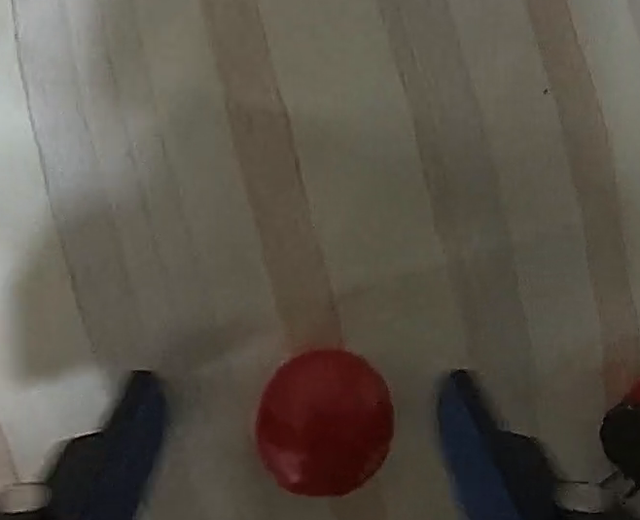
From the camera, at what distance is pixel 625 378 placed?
133mm

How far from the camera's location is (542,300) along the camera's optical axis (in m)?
0.126

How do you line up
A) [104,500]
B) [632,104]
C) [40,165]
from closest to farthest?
[104,500], [40,165], [632,104]

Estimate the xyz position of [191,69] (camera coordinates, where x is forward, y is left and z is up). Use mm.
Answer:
(107, 24, 36)

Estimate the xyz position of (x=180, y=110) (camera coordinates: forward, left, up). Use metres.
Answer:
(0.108, 0.026, 0.028)

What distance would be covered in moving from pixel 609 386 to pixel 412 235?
2.57 inches

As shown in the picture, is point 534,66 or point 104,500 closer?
point 104,500

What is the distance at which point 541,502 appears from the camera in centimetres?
7.8

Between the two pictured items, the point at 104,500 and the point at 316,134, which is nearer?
the point at 104,500

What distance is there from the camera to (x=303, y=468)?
109mm

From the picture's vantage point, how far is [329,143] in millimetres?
113

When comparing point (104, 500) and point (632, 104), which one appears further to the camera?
point (632, 104)

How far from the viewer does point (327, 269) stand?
0.116 meters

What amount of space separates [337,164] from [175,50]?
38 millimetres

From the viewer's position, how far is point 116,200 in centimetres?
10.7

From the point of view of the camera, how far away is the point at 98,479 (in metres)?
0.078

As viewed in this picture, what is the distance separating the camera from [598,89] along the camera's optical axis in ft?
0.403

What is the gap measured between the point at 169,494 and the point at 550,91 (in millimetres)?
119

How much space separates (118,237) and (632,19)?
0.128 metres

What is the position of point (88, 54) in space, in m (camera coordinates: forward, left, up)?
(0.103, 0.044, 0.039)

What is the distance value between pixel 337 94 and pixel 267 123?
1.5 cm

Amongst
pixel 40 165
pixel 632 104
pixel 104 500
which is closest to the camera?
pixel 104 500
